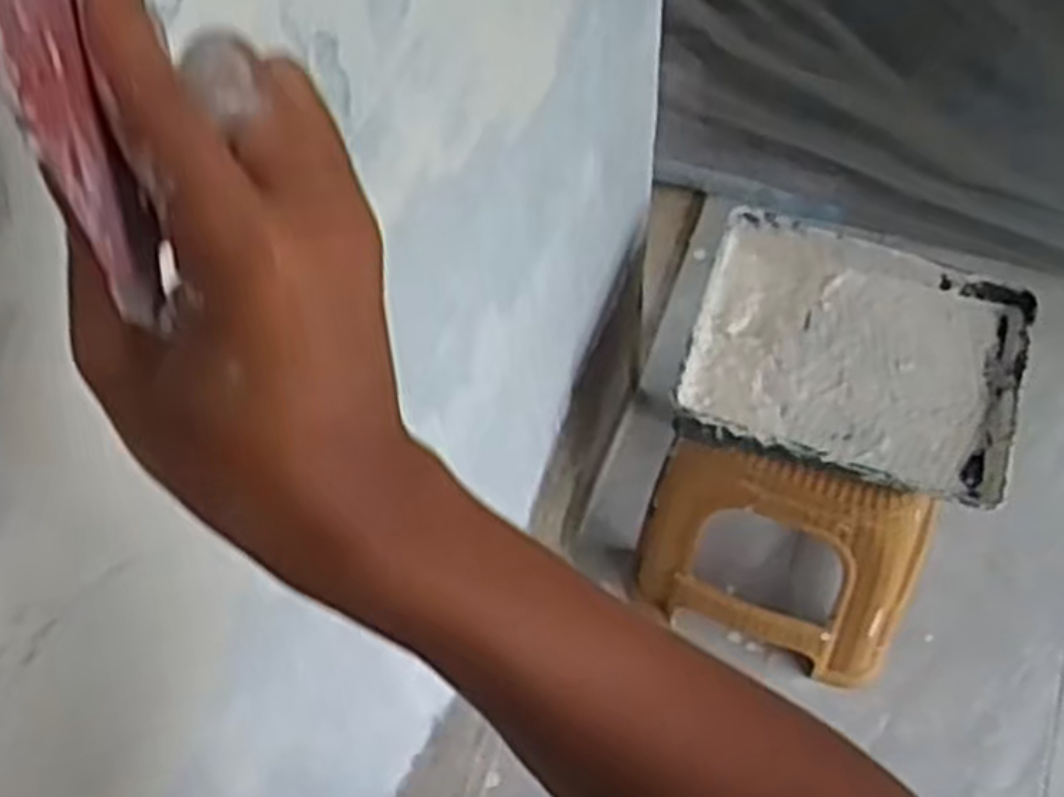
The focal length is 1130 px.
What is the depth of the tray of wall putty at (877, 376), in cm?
124.0
